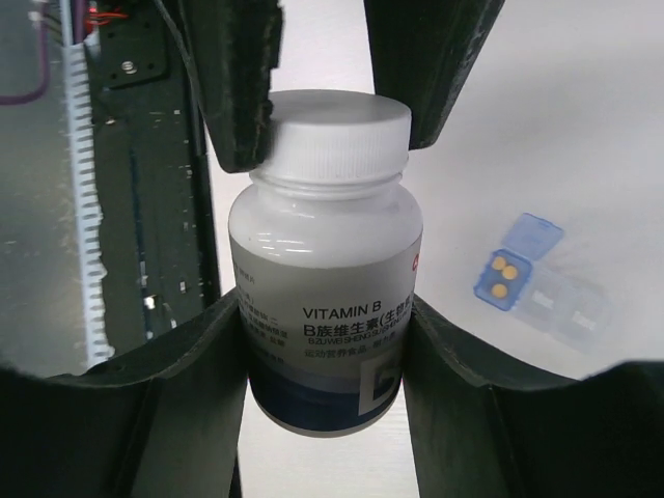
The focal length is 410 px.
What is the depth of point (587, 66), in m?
0.29
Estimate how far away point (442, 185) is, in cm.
31.4
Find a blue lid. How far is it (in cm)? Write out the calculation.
Pixel: (533, 236)
Opposite edges: (513, 227), (552, 247)
Size in the image = sqrt((552 - 513)^2 + (247 - 227)^2) = 44 px
Actual size ≈ 2.7 cm
Distance = focal length * actual size / size in the image = 410 * 2.7 / 44 = 25.2 cm
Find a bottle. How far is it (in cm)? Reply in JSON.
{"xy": [326, 225], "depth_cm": 8.6}
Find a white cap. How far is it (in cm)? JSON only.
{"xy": [333, 135], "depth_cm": 7.8}
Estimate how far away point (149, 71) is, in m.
0.37
